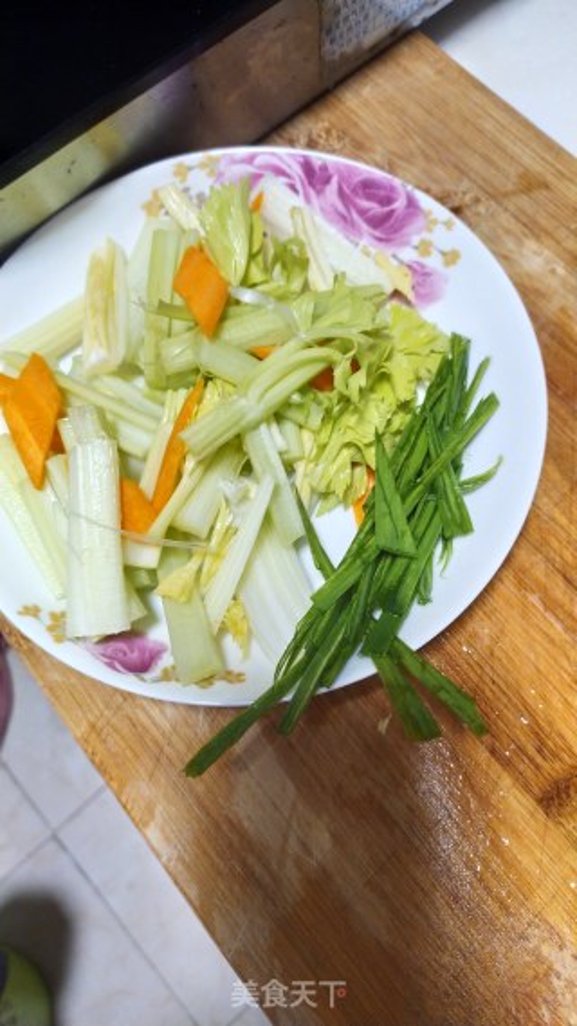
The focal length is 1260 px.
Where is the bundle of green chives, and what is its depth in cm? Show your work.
Pixel: (384, 570)
Edges: (193, 776), (485, 361)
Span in the image = sqrt((485 - 193)**2 + (776 - 361)**2) = 507 px
True span ~ 18.1 cm
Distance from the camera = focal length * true span / span in the image = 1260 * 18.1 / 507 = 45.0 cm
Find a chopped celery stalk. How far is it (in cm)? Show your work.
Pixel: (94, 536)
Edges: (82, 408), (96, 637)
Span in the image = sqrt((96 - 82)**2 + (637 - 408)**2) = 229 px
True span ~ 8.2 cm
Distance from the camera = focal length * true span / span in the image = 1260 * 8.2 / 229 = 45.1 cm
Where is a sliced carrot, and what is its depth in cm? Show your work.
Pixel: (175, 449)
Edges: (155, 511), (199, 379)
Span in the image = sqrt((199 - 155)**2 + (511 - 379)**2) = 139 px
True span ~ 5.1 cm
Distance from the camera = focal length * true span / span in the image = 1260 * 5.1 / 139 = 46.2 cm
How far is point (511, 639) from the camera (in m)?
0.472
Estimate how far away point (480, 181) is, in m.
0.527
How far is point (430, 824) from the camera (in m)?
0.455
